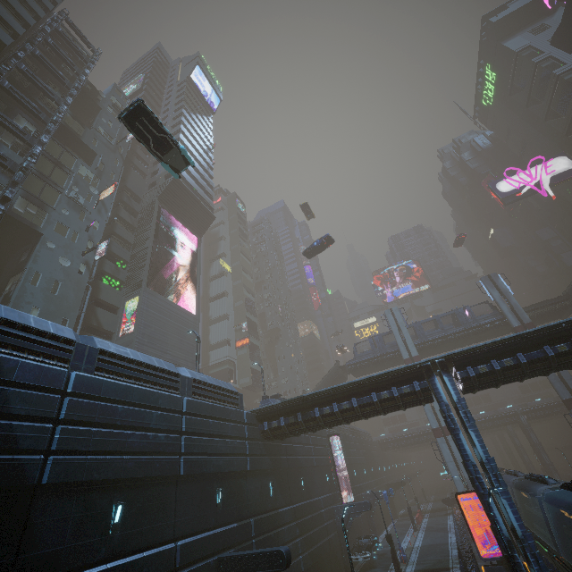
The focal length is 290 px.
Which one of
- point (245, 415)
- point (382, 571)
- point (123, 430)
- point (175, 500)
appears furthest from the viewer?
point (382, 571)

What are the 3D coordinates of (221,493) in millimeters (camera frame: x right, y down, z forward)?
(-3476, 11148, 15344)

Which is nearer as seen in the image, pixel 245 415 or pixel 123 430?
pixel 123 430

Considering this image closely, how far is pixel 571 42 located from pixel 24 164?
70.6 metres

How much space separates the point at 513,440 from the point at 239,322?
6526 cm

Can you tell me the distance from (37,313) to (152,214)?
64.5 feet

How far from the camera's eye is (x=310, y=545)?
2136cm

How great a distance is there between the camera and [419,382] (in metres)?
17.7

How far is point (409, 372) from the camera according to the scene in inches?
710

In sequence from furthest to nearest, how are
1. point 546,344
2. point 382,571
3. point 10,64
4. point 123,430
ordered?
point 10,64, point 382,571, point 546,344, point 123,430

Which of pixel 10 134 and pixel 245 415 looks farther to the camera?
pixel 10 134

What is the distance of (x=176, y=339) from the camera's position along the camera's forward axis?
3284 centimetres

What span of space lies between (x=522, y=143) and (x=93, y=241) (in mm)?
89423

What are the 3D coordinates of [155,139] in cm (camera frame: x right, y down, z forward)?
(-734, -819, 1603)

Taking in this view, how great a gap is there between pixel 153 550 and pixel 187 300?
32060 mm

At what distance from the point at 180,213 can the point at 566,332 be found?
4343 cm

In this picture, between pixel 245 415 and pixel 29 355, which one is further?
pixel 245 415

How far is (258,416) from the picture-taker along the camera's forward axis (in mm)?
21000

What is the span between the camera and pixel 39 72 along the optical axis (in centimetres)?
3117

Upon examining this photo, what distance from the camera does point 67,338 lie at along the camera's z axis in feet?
38.1

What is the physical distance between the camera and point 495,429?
2539 inches

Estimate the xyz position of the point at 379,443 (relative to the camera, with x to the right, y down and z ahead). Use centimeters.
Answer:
(1949, 3292, 5969)

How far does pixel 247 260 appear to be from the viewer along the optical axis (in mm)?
78000
